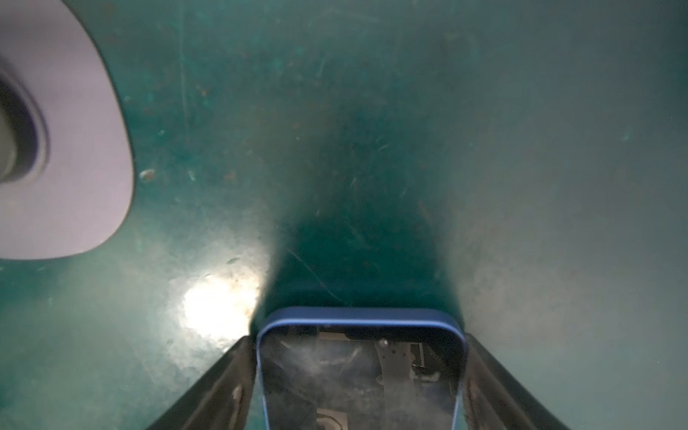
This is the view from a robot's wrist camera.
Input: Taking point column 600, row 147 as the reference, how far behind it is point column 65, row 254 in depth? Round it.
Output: 0.02 m
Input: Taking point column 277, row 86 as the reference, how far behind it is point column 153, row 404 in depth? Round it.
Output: 0.04 m
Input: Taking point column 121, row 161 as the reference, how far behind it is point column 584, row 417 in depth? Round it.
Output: 0.02 m
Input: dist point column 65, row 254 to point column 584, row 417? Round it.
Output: 0.21 m
